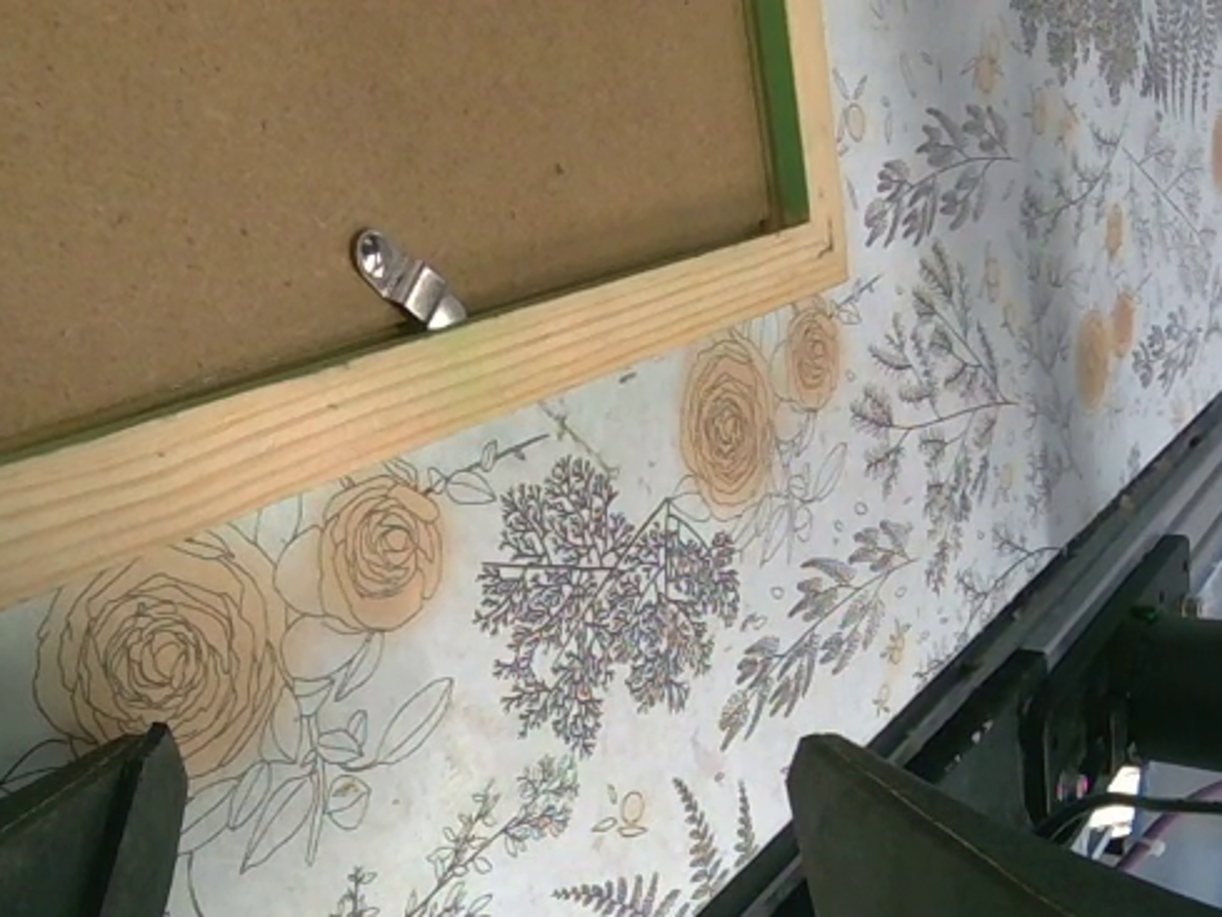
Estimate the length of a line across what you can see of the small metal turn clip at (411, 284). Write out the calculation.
Physical size ≈ 2.1 cm
Edges: (353, 244), (459, 318)
Size in pixels = √((459 − 353)² + (318 − 244)²) = 129 px
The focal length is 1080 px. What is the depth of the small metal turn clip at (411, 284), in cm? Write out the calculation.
Distance from the camera = focal length × physical size ÷ size in pixels = 1080 × 2.1 ÷ 129 = 17.6 cm
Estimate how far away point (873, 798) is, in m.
0.118
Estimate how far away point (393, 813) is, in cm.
18.6
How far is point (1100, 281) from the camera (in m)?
0.424
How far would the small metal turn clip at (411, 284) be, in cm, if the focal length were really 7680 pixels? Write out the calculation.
Distance from the camera = focal length × physical size ÷ size in pixels = 7680 × 2.1 ÷ 129 = 125.0 cm
